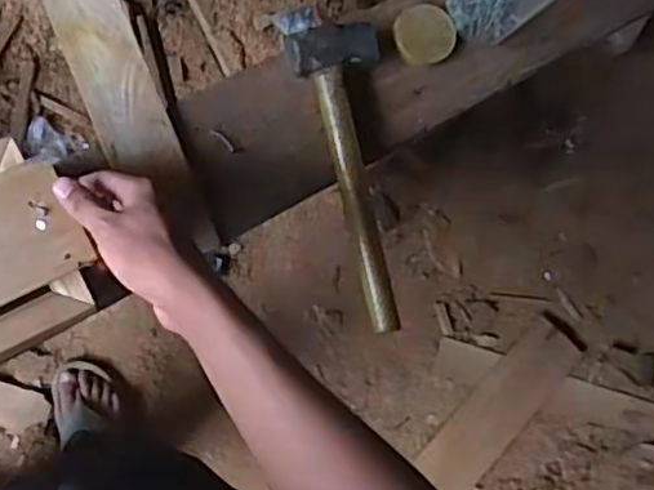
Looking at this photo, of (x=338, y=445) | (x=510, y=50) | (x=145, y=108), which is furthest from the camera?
(x=510, y=50)

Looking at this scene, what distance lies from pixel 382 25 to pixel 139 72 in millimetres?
249

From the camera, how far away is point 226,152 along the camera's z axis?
2.330 feet

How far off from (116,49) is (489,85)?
375mm

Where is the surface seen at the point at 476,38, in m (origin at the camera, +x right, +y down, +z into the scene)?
(0.151, -0.211, 0.788)

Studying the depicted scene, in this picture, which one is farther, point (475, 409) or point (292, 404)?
point (475, 409)

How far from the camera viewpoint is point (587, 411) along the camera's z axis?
5.077ft

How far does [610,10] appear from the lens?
0.84 metres

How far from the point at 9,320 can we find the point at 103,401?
80.3 centimetres

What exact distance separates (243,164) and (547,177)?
987 mm

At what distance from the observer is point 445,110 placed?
0.78 meters

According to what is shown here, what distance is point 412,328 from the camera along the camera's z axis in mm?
1499

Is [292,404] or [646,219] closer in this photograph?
[292,404]

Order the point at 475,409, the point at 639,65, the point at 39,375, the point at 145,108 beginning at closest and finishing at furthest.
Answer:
1. the point at 145,108
2. the point at 39,375
3. the point at 475,409
4. the point at 639,65

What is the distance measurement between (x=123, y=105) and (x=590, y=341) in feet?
3.81

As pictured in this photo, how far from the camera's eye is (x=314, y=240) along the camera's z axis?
143.3 centimetres

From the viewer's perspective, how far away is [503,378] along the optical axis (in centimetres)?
152.7

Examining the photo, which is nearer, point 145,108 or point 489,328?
point 145,108

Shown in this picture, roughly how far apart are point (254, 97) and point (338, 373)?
852mm

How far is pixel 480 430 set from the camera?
1.50 metres

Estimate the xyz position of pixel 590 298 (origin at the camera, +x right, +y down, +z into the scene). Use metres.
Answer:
(0.508, 0.103, 1.556)

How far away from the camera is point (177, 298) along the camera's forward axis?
0.49 meters

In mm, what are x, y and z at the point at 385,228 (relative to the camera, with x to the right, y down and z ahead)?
(110, -32, 1494)
